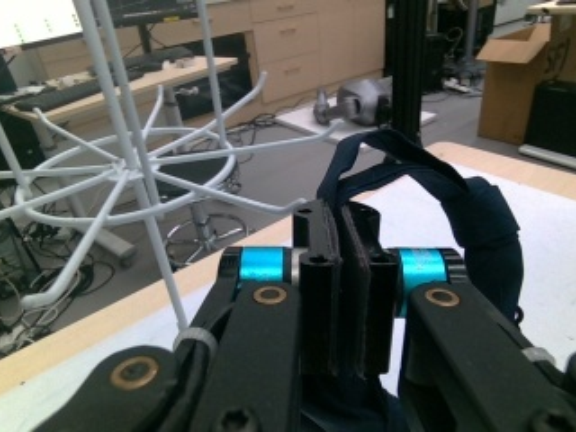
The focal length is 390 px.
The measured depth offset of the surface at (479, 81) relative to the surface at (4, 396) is 2.76 metres.
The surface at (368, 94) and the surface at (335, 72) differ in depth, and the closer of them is the surface at (368, 94).
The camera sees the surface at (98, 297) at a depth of 1.46 metres.
